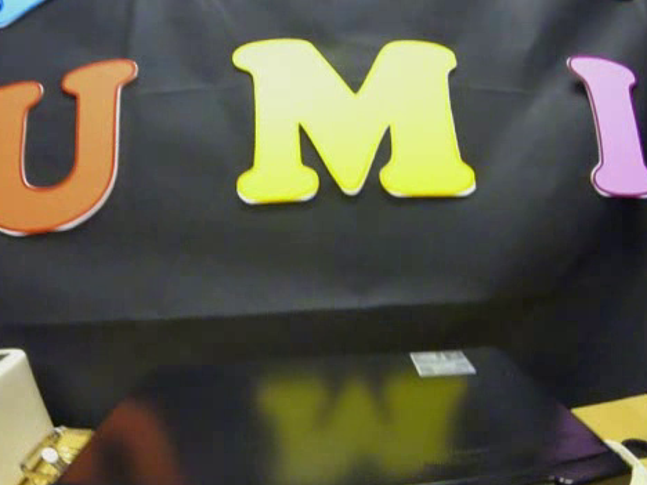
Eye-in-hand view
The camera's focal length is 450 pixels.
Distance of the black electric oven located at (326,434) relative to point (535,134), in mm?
585
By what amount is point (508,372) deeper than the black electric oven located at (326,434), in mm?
75
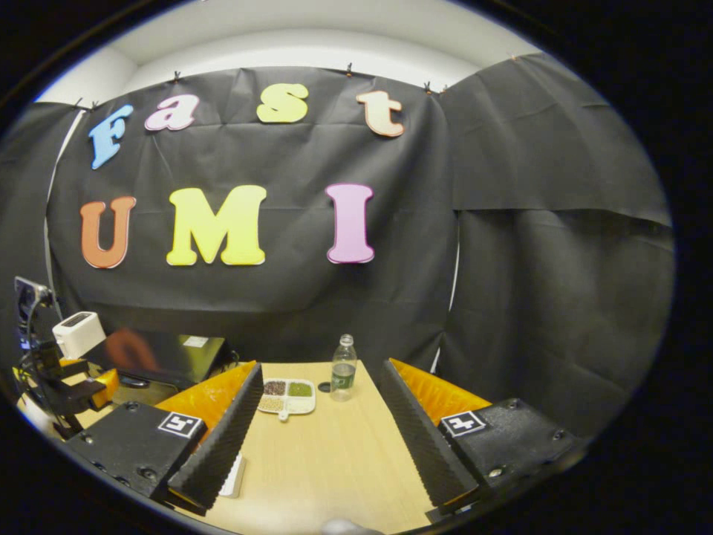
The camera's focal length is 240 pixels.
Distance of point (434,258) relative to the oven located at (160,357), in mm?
949
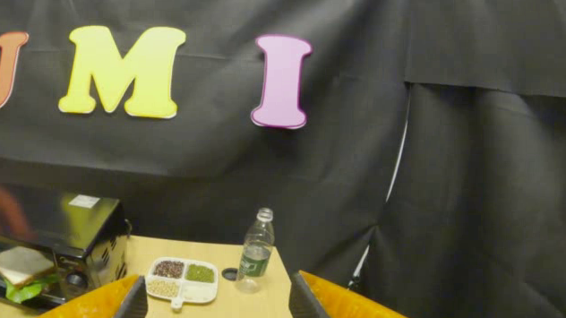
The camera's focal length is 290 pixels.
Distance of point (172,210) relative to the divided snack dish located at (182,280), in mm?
304
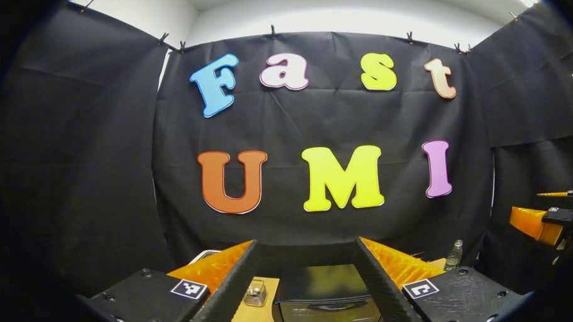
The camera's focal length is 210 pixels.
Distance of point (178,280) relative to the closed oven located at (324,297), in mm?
441
